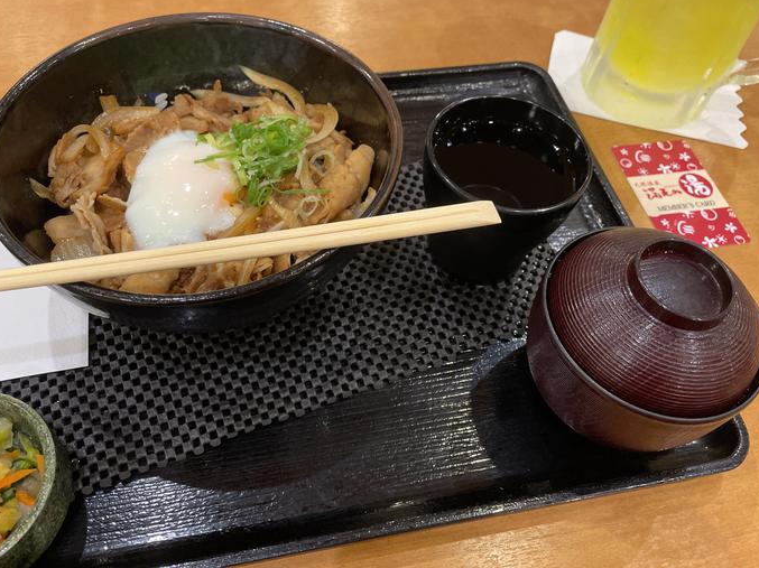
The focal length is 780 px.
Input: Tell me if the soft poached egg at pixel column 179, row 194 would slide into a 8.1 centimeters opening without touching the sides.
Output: yes
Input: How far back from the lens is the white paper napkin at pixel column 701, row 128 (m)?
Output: 0.44 meters
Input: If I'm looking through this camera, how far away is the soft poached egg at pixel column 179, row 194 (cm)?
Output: 32 centimeters
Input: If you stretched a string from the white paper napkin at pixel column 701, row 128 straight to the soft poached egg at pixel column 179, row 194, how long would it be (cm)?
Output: 29 centimeters
